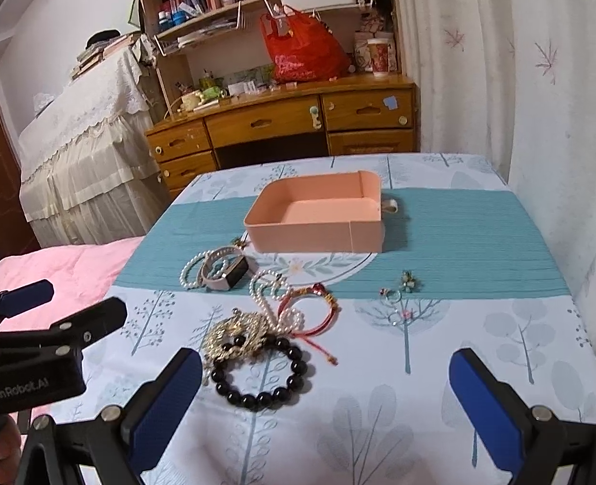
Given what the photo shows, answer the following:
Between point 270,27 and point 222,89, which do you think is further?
point 222,89

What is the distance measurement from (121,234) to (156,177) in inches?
15.92

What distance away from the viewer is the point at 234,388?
0.818 feet

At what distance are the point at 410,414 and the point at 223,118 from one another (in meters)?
1.187

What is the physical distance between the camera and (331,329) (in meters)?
0.279

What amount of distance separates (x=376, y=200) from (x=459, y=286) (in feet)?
0.619

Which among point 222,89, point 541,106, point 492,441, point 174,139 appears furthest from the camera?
point 222,89

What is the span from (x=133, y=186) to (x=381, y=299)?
1.388 metres

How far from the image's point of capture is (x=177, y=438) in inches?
8.43

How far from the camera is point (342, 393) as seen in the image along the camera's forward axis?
22.5cm

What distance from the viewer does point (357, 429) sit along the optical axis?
0.196 metres

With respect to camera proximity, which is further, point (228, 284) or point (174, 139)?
point (174, 139)

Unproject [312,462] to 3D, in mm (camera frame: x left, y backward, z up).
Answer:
(-8, -182, -170)

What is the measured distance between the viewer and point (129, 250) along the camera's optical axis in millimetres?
738

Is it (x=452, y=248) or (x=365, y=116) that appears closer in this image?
(x=452, y=248)

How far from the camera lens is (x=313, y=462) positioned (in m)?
0.182

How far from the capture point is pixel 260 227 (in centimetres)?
36.6

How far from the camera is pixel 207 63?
55.59 inches

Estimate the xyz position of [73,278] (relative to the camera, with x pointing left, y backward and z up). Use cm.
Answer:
(71.7, -72.3, -9.4)

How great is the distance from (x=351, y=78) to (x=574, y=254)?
1.091 metres

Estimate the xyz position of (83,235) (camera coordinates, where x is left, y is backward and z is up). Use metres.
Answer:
(1.383, -1.519, 0.074)

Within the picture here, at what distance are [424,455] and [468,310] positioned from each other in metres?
0.153

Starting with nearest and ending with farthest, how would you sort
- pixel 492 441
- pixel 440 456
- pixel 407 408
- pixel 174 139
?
1. pixel 492 441
2. pixel 440 456
3. pixel 407 408
4. pixel 174 139
